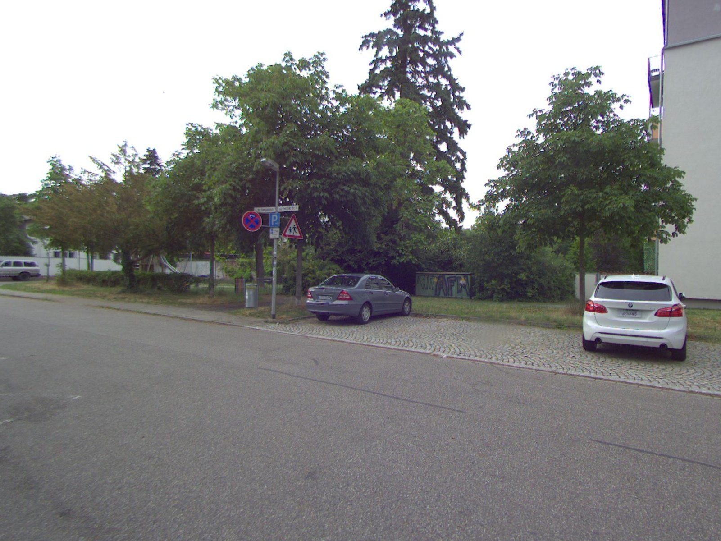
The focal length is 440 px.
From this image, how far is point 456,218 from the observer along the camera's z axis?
135ft

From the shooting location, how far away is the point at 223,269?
42322 millimetres

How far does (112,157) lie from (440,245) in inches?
707

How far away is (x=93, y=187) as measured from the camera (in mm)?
20033

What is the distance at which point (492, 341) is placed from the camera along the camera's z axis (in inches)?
386

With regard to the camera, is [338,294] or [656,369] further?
[338,294]

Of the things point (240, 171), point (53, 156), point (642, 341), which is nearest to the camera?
point (642, 341)

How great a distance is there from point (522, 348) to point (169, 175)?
14.3 meters

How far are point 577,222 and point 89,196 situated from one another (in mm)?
18504

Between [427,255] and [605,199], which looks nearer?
[605,199]

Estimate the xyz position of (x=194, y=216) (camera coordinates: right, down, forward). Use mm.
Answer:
(-6922, -2165, 18756)

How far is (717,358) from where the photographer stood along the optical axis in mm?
8248

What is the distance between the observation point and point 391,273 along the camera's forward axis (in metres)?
27.0

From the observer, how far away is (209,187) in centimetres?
1539

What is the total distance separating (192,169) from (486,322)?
1223 centimetres

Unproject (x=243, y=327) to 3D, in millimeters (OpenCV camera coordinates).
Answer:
(-2936, 1393, 11205)

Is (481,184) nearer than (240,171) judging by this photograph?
No

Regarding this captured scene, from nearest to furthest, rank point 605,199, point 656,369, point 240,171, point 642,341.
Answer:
point 656,369, point 642,341, point 605,199, point 240,171

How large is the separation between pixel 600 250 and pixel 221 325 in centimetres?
6119

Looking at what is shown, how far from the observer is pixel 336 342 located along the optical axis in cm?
957

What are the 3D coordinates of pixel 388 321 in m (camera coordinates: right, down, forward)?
(0.82, 1.45, 12.97)

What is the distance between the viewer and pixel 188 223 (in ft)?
61.4

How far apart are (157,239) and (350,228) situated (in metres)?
8.86
